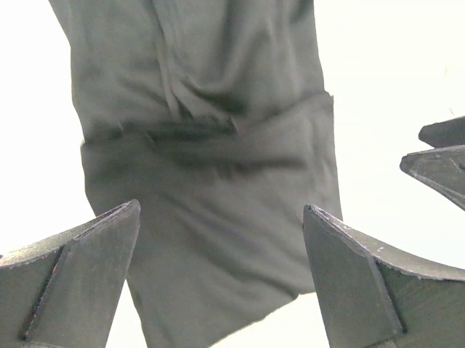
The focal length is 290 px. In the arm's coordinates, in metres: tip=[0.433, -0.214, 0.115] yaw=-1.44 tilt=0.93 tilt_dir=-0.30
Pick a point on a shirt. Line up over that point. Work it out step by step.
Shirt: pixel (211, 159)
Going straight down, the gripper lands at: (166, 189)
Gap right in the image ≈ 0.040 m
Gap up in the image ≈ 0.025 m
Image right, in the arm's axes = (cos(yaw), sin(yaw)) = (cos(-1.44), sin(-1.44)) = (0.130, -0.991)
Image up, in the arm's axes = (-sin(yaw), cos(yaw)) = (0.991, 0.130)
Move = gap right × image right + gap up × image up = 0.040 × (0.130, -0.991) + 0.025 × (0.991, 0.130) = (0.030, -0.036) m
Target = tip + move = (0.433, -0.214) + (0.030, -0.036) = (0.463, -0.250) m
Distance to move = √(0.030² + (-0.036)²) = 0.047 m
Lined up before moving (within 0.02 m)? 0.047 ≥ 0.02, so no
